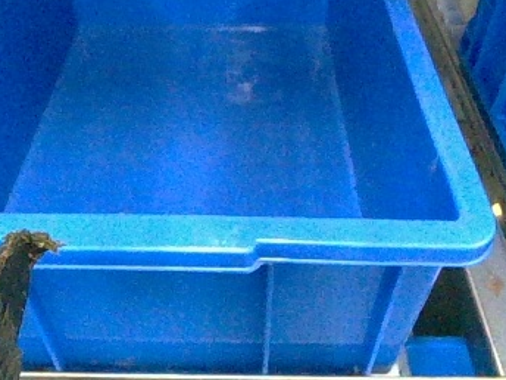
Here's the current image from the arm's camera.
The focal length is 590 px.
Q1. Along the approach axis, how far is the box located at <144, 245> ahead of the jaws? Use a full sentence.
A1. The forward distance from the fingertips along the gripper's axis to the box located at <144, 245> is 133mm.

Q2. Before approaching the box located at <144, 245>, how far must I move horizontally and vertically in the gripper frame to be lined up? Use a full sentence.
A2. The in-plane displacement from the gripper axis to the box located at <144, 245> amounts to 49mm left and 112mm down.

